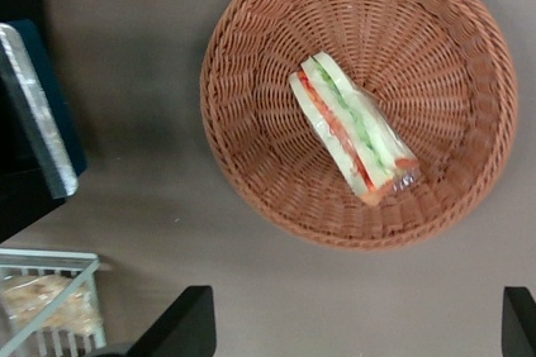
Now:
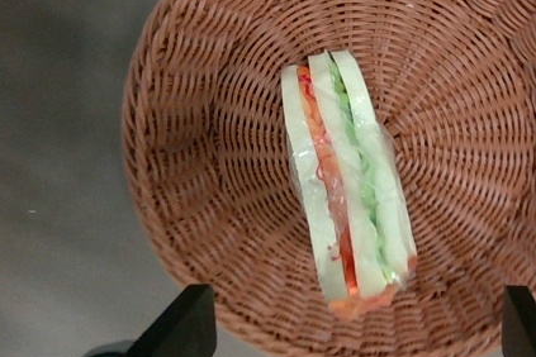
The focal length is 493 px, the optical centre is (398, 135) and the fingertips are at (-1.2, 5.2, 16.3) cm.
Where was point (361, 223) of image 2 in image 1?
[363, 150]
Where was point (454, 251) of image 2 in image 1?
[440, 148]
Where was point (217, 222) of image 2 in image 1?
[288, 184]
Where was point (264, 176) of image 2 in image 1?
[304, 146]
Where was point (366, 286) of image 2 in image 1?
[377, 182]
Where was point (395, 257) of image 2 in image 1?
[387, 161]
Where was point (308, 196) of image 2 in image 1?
[330, 146]
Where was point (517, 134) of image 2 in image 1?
[449, 61]
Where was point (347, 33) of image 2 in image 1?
[318, 39]
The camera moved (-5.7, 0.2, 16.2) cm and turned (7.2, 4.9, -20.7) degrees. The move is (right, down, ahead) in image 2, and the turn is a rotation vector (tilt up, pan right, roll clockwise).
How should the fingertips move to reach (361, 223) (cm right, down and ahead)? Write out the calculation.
In image 1: (363, 150)
Lens distortion: small
Without the rotation = (363, 150) rotated by (-7.2, -4.9, 20.7) degrees = (306, 190)
Shift in x = 306 − 361 = -55 px
Pixels from centre = 306 − 398 = -92 px
Depth = (focal length × move right − pixels from centre × move ahead) ÷ shift = (493 × (-5.7) − (-92) × 16.2) ÷ (-55) = (-2810.1 − (-1490.4)) ÷ (-55) = -1319.7 ÷ (-55) = 24.0 cm
Right of the camera = (x − centre x) × depth ÷ focal length = (361 − 398) × 24.0 ÷ 493 = -1.8 cm
Down from the camera = (y − centre y) × depth ÷ focal length = (223 − 135) × 24.0 ÷ 493 = 4.3 cm
Offset = (right, down, depth) − fingertips = (-1.8, 4.3, 24.0) − (-1.2, 5.2, 16.3) = (-0.6, -0.9, 7.7) cm
Is that point where the fingertips would close? no
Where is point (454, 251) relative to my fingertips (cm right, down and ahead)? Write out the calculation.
In image 1: (440, 148)
Lens distortion: small
Without the rotation = (440, 148) rotated by (-7.2, -4.9, 20.7) degrees = (380, 216)
Shift in x = 380 − 454 = -74 px
Pixels from centre = 380 − 398 = -18 px
Depth = (focal length × move right − pixels from centre × move ahead) ÷ shift = (493 × (-5.7) − (-18) × 16.2) ÷ (-74) = (-2810.1 − (-291.6)) ÷ (-74) = -2518.5 ÷ (-74) = 34.0 cm
Right of the camera = (x − centre x) × depth ÷ focal length = (454 − 398) × 34.0 ÷ 493 = 3.9 cm
Down from the camera = (y − centre y) × depth ÷ focal length = (251 − 135) × 34.0 ÷ 493 = 8.0 cm
Offset = (right, down, depth) − fingertips = (3.9, 8.0, 34.0) − (-1.2, 5.2, 16.3) = (5.1, 2.8, 17.7) cm
Is that point where the fingertips would close? no
